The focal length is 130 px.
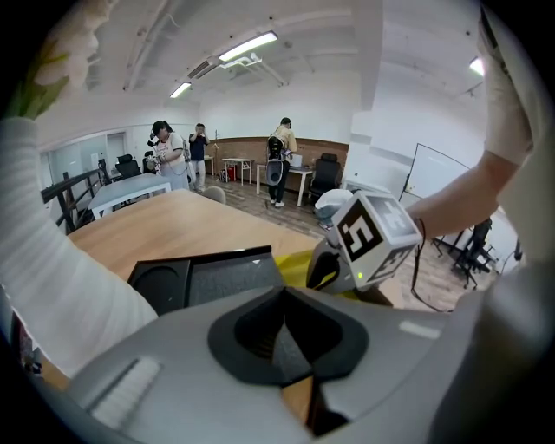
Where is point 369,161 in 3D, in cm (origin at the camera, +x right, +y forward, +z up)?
(189.0, 229.6, 126.4)

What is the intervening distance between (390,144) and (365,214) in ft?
10.459

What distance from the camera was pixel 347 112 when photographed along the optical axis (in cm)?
208.2

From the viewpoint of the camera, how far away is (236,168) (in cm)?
406.9

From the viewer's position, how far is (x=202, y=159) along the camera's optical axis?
9.437 ft

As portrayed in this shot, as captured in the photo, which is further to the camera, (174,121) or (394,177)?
(174,121)

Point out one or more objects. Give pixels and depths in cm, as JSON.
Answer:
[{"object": "box", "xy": [208, 277], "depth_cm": 18.0}]

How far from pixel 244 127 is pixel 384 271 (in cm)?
437.6

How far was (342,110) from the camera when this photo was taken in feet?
6.921

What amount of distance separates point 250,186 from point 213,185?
1.164 m

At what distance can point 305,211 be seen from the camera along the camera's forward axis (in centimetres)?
253.8

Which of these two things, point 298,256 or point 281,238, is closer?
point 298,256

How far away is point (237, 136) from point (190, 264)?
4.458 metres

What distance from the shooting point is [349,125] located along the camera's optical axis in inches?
86.34

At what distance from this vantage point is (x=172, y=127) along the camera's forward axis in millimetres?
3322

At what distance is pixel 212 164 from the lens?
4.544 meters

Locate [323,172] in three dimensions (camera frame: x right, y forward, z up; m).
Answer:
(0.931, 2.597, 1.051)

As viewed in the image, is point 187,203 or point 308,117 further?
point 308,117
